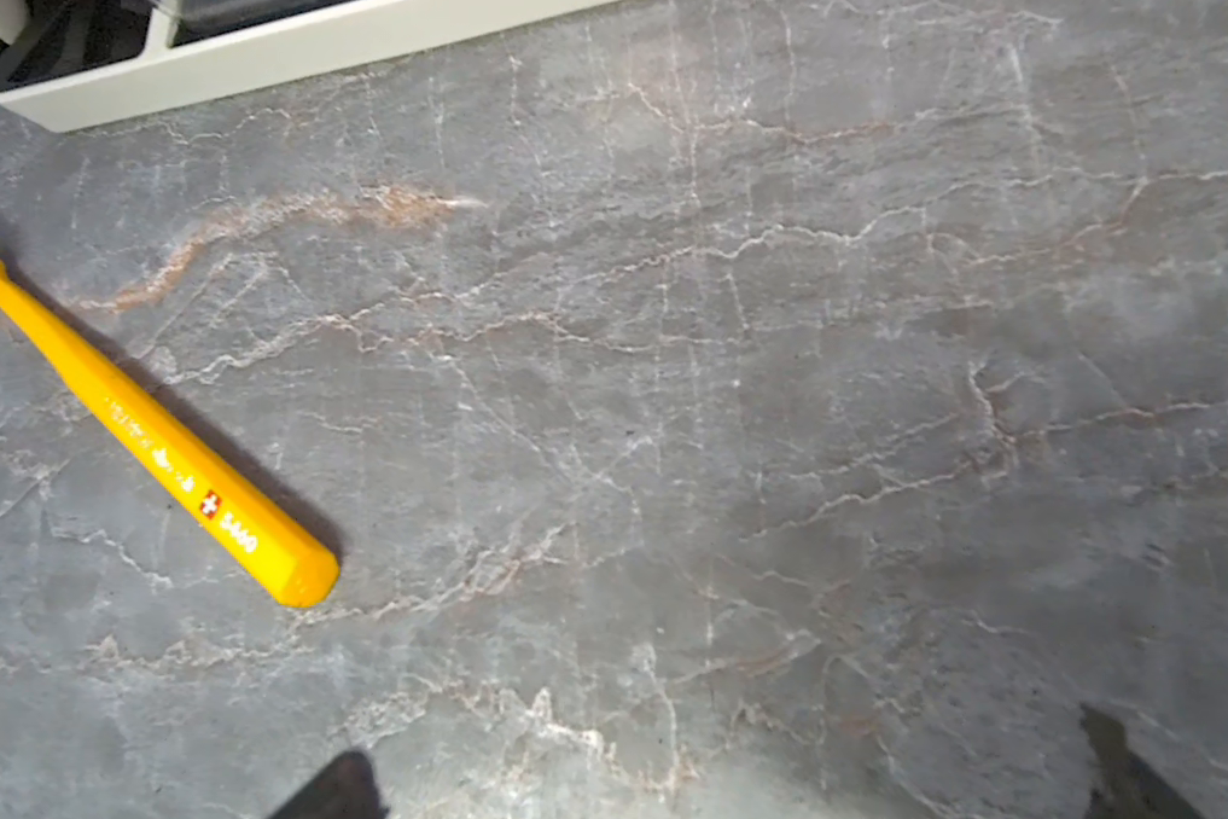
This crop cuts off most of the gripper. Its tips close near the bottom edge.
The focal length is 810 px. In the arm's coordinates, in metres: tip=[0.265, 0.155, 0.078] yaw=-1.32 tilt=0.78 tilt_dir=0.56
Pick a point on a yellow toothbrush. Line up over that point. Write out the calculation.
Yellow toothbrush: at (256, 532)
Spot straight below the gripper: (829, 718)
Offset right in the image ≈ -0.134 m
Offset up in the image ≈ 0.033 m
Image right, in the arm's axes = (cos(yaw), sin(yaw)) = (cos(-1.32), sin(-1.32)) = (0.248, -0.969)
Image up, in the arm's axes = (-sin(yaw), cos(yaw)) = (0.969, 0.248)
Move = offset right × image right + offset up × image up = -0.134 × (0.248, -0.969) + 0.033 × (0.969, 0.248) = (-0.001, 0.138) m
Target = tip + move = (0.265, 0.155) + (-0.001, 0.138) = (0.264, 0.293) m
Distance to move = √((-0.001)² + 0.138²) = 0.138 m
Already lined up (within 0.02 m)? 0.138 ≥ 0.02, so no
